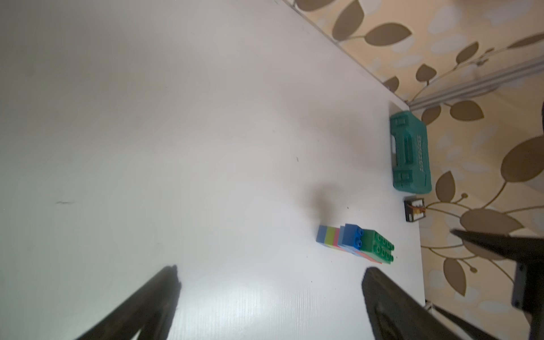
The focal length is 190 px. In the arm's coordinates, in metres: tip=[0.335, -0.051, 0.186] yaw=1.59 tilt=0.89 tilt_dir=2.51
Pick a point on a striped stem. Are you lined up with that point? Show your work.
Striped stem: at (327, 240)
Going straight down, the gripper lands at: (185, 236)
Error right in the image: about 0.243 m
Error up in the image: about -0.023 m
Image right, in the arm's axes = (cos(yaw), sin(yaw)) = (cos(1.59), sin(1.59)) = (-0.019, 1.000)
Image up, in the arm's axes = (-sin(yaw), cos(yaw)) = (-1.000, -0.019)
Move = error right * image right + error up * image up = 0.243 * (-0.019, 1.000) + (-0.023) * (-1.000, -0.019) = (0.018, 0.243) m
Goal = tip + move = (0.335, -0.051) + (0.018, 0.243) = (0.353, 0.192) m
Length of the move = sqrt(0.018^2 + 0.243^2) = 0.244 m
Lined up (within 0.02 m)? 0.244 >= 0.02, so no
